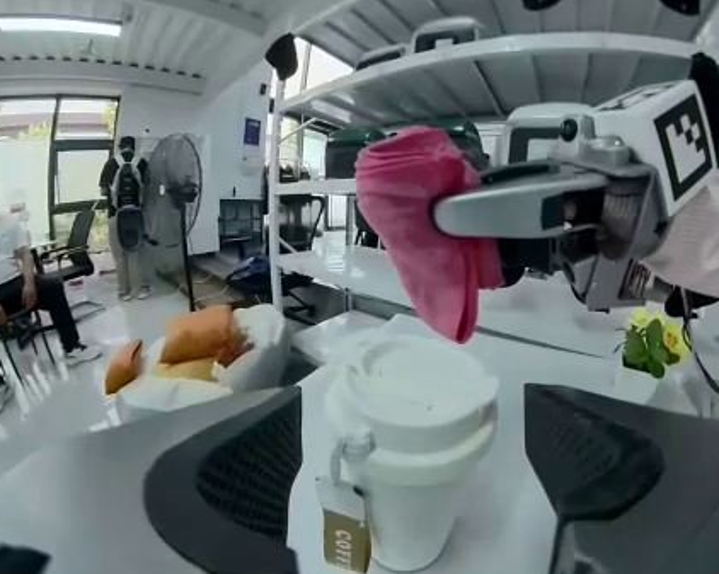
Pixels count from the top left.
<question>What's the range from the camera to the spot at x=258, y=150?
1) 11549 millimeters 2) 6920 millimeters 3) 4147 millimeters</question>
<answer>3</answer>
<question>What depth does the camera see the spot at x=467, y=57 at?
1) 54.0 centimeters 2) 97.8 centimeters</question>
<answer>1</answer>
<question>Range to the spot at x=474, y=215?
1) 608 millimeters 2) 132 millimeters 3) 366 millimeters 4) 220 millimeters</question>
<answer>2</answer>
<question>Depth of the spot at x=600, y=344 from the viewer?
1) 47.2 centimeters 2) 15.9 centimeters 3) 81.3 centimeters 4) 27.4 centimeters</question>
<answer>1</answer>
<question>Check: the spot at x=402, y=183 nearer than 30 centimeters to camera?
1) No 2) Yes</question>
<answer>2</answer>
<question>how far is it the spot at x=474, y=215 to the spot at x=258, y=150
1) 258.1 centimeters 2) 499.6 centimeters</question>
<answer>2</answer>
